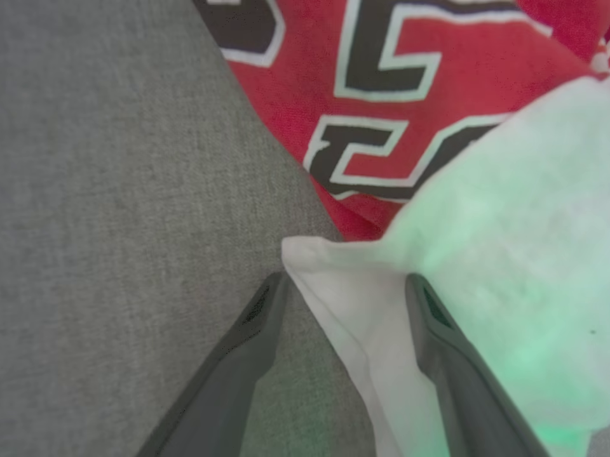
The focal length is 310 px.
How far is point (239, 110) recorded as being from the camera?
0.106 m

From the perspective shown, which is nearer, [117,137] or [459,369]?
[459,369]

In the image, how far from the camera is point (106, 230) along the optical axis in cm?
9.6

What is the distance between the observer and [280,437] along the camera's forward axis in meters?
0.101

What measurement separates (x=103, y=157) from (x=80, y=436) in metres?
0.078

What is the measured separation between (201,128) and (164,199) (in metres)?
0.025

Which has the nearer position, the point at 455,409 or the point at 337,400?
the point at 455,409

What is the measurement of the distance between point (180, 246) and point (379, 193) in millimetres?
62

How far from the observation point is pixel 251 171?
0.346ft

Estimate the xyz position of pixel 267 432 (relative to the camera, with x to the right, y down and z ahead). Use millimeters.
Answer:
(-12, 64, 100)

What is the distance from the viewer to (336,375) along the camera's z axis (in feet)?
0.342

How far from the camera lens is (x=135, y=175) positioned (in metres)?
0.098

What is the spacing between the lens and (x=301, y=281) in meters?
0.103

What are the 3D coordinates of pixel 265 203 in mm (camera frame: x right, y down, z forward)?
(-13, -8, 106)

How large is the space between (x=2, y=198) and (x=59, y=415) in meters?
0.061

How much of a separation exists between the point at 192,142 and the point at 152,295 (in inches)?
1.87

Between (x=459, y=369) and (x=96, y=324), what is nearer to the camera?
(x=459, y=369)

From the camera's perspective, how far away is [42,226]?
3.65 inches

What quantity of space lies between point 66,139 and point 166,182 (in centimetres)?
2.9

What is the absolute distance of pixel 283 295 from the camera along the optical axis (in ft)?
0.329

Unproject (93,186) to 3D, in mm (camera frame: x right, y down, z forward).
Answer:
(-60, -12, 96)
